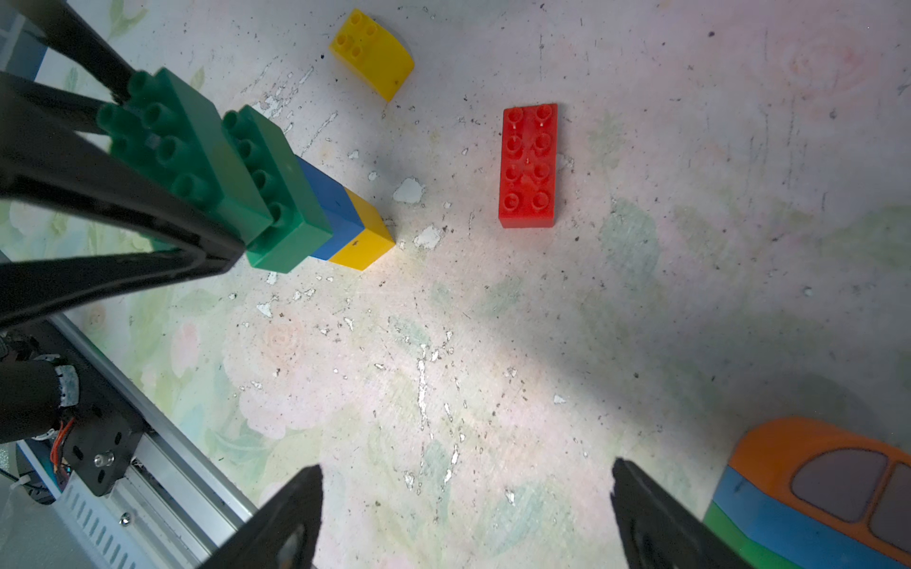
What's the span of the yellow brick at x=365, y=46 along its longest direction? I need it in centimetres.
My estimate is 5.7 centimeters.
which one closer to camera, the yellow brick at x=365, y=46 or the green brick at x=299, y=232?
The green brick is the nearer one.
